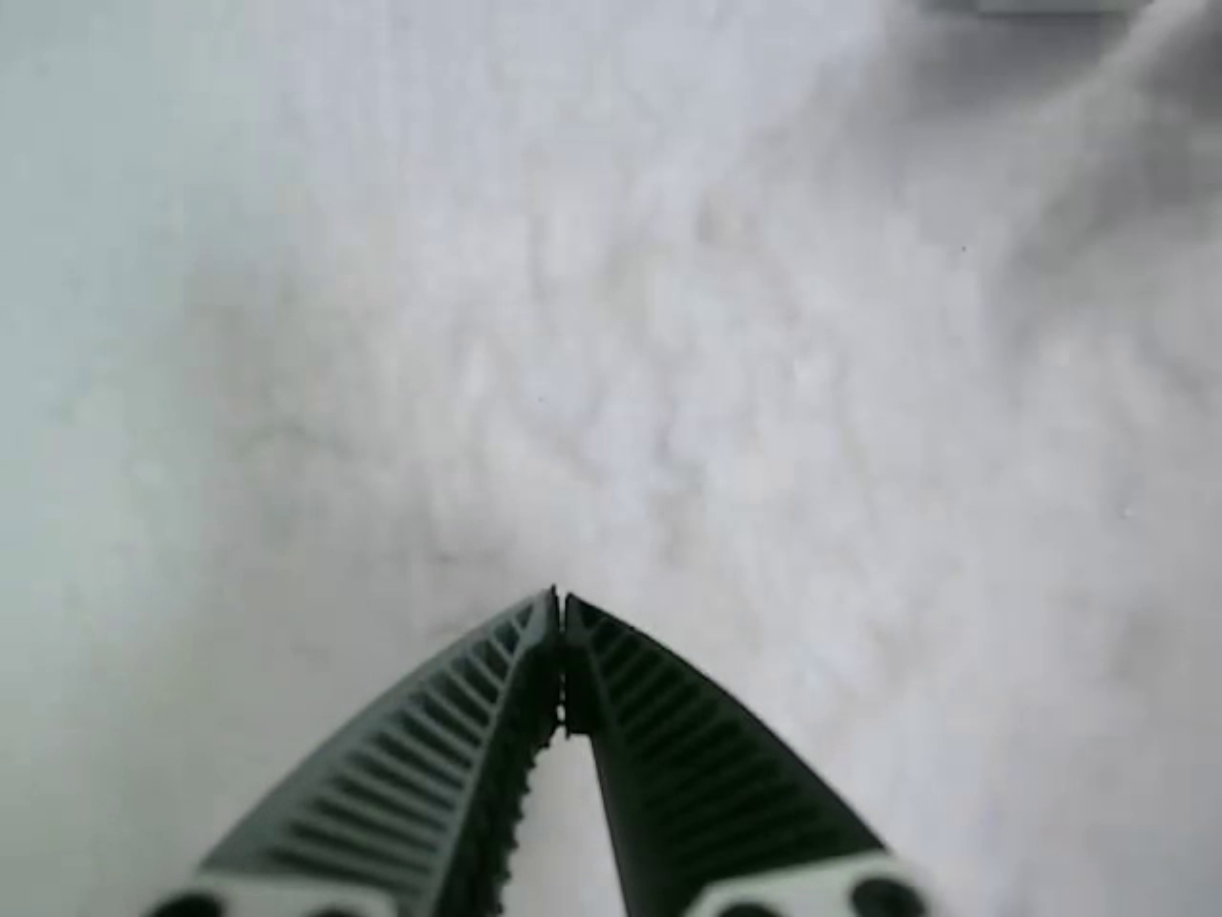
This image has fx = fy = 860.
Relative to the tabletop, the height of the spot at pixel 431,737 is 6.4 centimetres.
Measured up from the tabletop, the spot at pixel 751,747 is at 5.6 centimetres.
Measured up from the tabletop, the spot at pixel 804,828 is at 6.6 centimetres.
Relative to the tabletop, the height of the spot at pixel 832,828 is 6.5 centimetres.
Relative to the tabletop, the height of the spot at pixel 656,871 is 7.2 centimetres.
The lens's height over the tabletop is 15.5 centimetres.
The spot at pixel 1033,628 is 0.0 centimetres above the tabletop.
